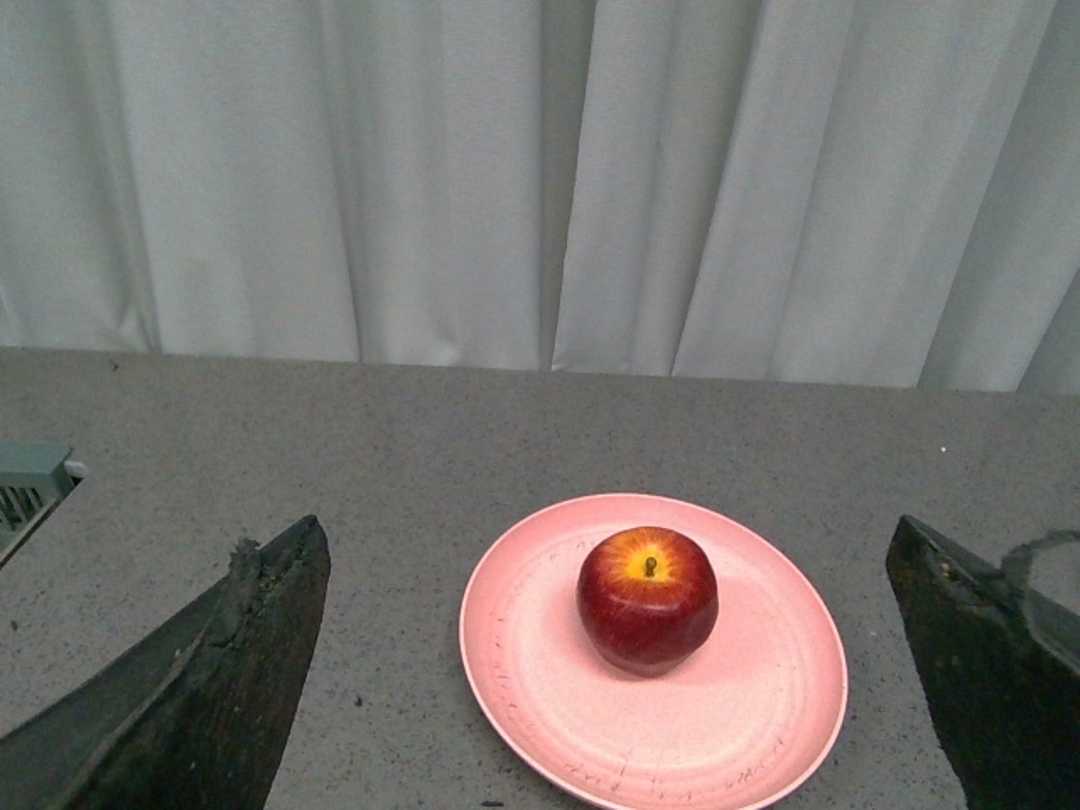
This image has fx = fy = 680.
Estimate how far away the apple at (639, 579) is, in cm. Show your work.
Actual span ≈ 7.8 cm
Opposite edges: (616, 533), (680, 661)
Span in pixels = √((680 - 616)² + (661 - 533)²) = 143 px
Distance = focal length × actual span / span in pixels = 680 × 7.8 / 143 = 37.1 cm
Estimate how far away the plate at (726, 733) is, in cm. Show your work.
Actual span ≈ 22.3 cm
Opposite edges: (461, 652), (842, 652)
Span in pixels = 842 - 461 = 381 px
Distance = focal length × actual span / span in pixels = 680 × 22.3 / 381 = 39.8 cm
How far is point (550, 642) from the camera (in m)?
0.410
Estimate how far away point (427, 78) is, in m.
0.558
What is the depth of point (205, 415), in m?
0.612
